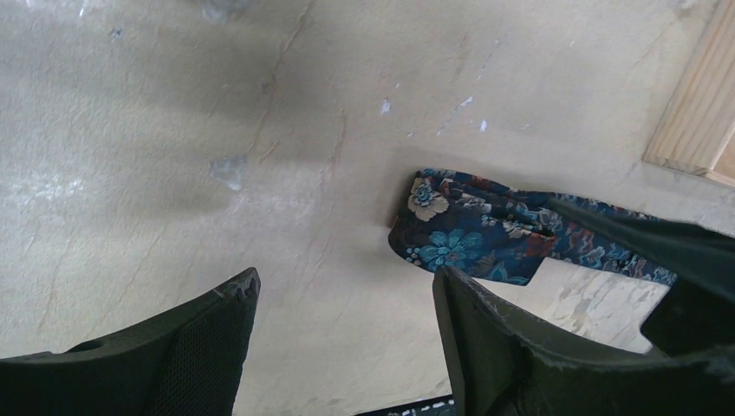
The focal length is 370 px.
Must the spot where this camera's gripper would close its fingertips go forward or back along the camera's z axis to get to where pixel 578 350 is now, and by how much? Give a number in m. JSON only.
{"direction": "back", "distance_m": 0.079}

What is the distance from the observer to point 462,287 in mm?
123

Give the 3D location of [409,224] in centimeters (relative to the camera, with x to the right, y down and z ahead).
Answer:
(1.9, 0.7, 19.7)

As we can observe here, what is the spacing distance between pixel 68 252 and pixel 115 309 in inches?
1.37

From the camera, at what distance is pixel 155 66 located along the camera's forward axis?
145mm

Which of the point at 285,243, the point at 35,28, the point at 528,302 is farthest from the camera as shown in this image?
the point at 528,302

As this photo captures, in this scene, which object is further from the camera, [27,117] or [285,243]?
[285,243]

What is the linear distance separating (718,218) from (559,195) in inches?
13.42

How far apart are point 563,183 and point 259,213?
23.1 cm

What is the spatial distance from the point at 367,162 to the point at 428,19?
3.11 inches

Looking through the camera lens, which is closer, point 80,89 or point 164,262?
point 80,89

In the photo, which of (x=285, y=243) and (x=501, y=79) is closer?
(x=285, y=243)

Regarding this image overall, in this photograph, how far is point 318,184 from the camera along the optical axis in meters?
0.196

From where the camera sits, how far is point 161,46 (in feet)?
0.469

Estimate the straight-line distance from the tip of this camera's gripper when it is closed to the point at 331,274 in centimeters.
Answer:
7.7

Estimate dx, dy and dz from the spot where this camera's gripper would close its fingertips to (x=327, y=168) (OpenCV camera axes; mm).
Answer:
(-16, -47, 47)

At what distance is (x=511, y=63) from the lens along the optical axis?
0.730 ft

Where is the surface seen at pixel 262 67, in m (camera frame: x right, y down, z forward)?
(-0.049, -0.063, 0.162)

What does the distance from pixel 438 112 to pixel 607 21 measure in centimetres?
14.1

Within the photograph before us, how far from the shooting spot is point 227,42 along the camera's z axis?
153mm

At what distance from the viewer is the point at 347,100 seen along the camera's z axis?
0.186 metres

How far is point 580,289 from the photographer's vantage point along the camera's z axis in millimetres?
369

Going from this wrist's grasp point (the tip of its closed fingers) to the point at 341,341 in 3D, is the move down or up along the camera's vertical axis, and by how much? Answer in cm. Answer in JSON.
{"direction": "down", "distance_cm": 6.1}

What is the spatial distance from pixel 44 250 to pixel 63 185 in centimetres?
3.0

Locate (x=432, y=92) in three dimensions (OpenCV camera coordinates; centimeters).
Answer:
(3.3, -6.6, 20.5)

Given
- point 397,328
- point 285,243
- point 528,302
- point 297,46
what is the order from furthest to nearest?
1. point 528,302
2. point 397,328
3. point 285,243
4. point 297,46

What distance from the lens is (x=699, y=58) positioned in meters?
0.299
